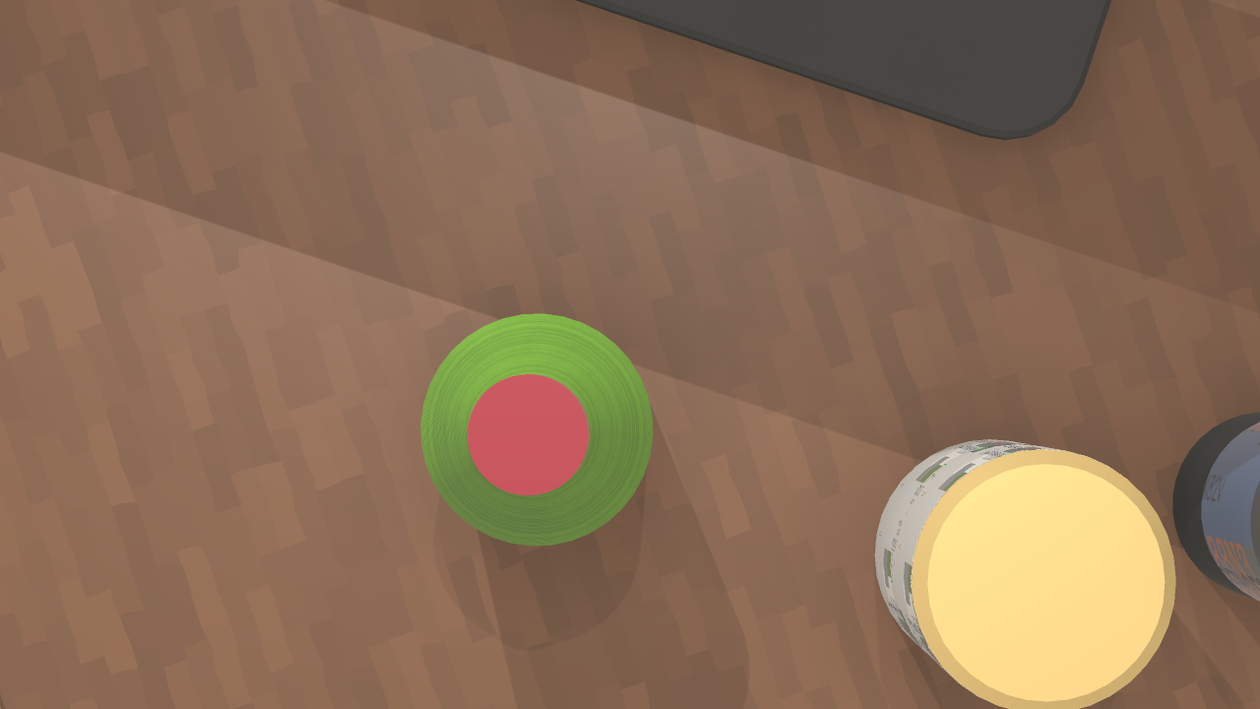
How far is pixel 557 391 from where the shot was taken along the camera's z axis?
23.52 inches

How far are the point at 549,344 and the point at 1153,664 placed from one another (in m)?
0.26

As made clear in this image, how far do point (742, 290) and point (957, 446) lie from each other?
3.36 inches

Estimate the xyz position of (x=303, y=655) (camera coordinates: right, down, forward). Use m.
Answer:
(-0.106, 0.097, 0.782)

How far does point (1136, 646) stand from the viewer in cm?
67.2

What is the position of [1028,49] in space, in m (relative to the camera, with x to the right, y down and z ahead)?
(0.127, -0.097, 0.774)

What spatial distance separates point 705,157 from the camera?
0.78m

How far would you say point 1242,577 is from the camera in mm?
716

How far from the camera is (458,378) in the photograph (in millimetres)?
640

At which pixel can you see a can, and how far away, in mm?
(1027, 572), 672 mm

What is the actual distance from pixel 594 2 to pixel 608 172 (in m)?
0.06

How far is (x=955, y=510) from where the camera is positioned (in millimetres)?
673

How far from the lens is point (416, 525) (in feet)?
2.57

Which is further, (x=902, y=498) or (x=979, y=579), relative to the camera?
(x=902, y=498)

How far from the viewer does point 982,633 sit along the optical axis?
0.67 m

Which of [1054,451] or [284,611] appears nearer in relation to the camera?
[1054,451]

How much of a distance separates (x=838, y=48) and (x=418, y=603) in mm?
224
